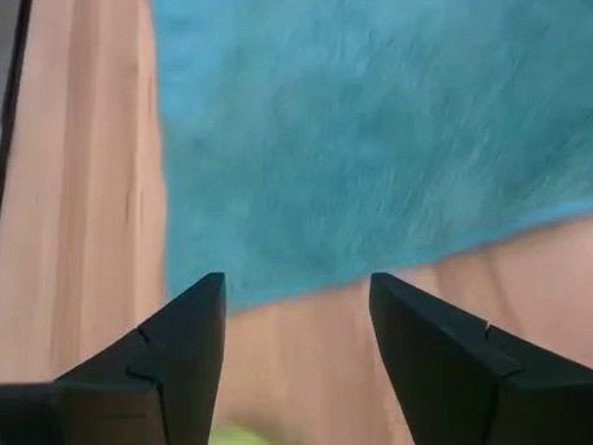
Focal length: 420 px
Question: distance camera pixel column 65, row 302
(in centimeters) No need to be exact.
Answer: 27cm

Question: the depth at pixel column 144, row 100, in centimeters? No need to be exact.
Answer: 29cm

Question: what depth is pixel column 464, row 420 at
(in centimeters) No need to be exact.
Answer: 7cm

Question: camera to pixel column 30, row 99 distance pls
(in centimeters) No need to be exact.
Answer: 36cm

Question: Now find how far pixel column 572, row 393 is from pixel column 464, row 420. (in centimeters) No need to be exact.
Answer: 2cm

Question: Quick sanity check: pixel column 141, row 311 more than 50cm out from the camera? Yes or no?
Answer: no

